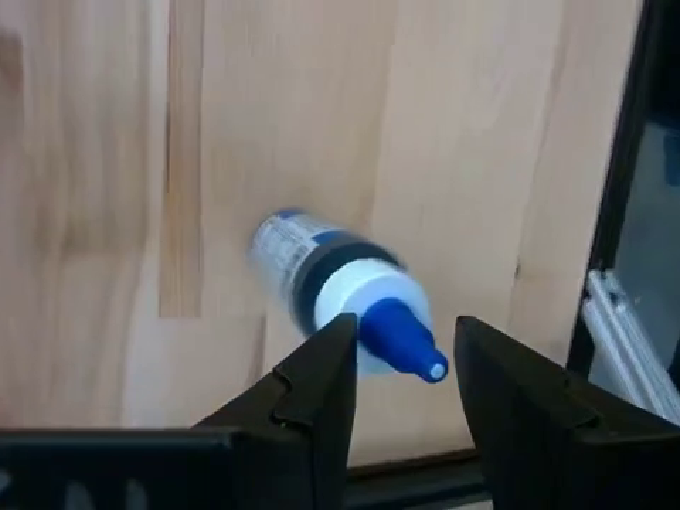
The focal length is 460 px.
- Which is further into the scene, the point at column 282, row 420 or the black frame rail at pixel column 614, row 210? Answer in JSON.
- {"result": "black frame rail at pixel column 614, row 210"}
- How far is the point at column 326, row 115 from where the picture was taken in inches? Answer in JSON.
- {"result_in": 7.7}
- Say the depth of the point at column 211, row 129. (Unit: inches) Answer in JSON.
- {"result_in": 7.1}
- Checking: how far is the point at column 650, row 74 from my camera right now in inches? Answer in JSON.
- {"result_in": 9.6}
